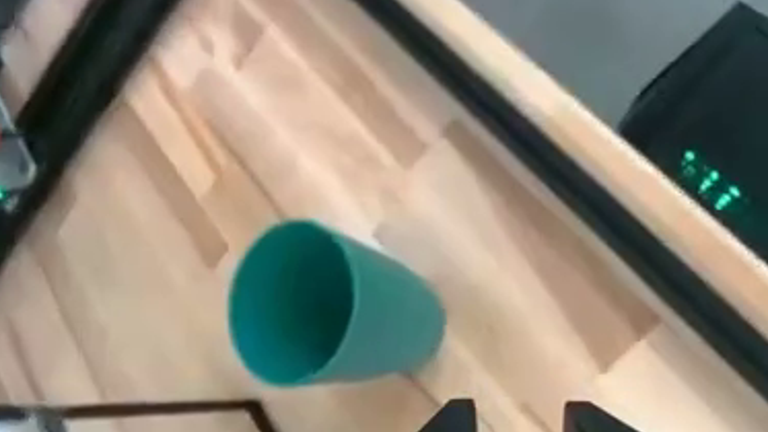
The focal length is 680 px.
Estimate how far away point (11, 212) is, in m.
0.578
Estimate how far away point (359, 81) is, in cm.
43.8
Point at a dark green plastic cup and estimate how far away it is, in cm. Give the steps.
Position in the image: (307, 324)
Edges: (229, 303), (439, 303)
Span in pixels = 439 − 229 = 210 px
Physical span ≈ 11.0 cm
Depth = focal length × physical span ÷ span in pixels = 680 × 11.0 ÷ 210 = 35.6 cm
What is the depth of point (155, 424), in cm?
48.8
